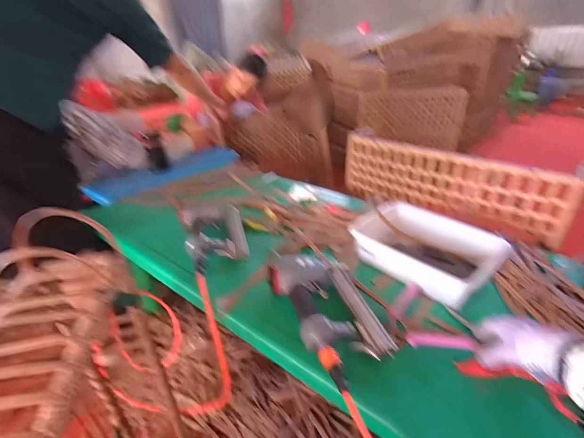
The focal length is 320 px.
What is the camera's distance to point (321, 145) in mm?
1902

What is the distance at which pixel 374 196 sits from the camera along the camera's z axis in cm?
100.9

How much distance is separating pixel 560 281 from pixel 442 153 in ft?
1.357

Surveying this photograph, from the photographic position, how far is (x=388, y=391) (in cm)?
45.7

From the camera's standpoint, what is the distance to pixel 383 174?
1.036 meters

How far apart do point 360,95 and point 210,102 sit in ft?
3.025

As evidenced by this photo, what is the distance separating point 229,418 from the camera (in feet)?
2.794

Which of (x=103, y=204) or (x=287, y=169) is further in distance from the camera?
(x=287, y=169)

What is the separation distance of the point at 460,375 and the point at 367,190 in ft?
2.364

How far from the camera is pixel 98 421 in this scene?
0.623 m

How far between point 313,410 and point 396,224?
552 mm

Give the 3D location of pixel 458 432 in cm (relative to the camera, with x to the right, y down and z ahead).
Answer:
(22.0, 28.1, 41.6)

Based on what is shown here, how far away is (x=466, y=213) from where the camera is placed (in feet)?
2.922

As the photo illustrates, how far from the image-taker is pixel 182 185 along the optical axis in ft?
3.411

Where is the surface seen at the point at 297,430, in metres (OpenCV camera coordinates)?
(0.015, 0.543, 0.811)

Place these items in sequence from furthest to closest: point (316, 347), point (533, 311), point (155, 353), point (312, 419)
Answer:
point (155, 353) → point (312, 419) → point (533, 311) → point (316, 347)

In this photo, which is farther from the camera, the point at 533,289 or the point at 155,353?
the point at 155,353

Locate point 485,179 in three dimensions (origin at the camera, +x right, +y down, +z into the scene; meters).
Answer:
(0.505, -0.104, 0.823)

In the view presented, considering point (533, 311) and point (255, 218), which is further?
point (255, 218)

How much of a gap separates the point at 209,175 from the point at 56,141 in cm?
44.6

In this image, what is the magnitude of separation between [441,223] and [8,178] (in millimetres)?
949

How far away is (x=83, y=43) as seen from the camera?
864 millimetres

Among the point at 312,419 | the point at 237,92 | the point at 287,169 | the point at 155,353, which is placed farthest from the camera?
the point at 287,169
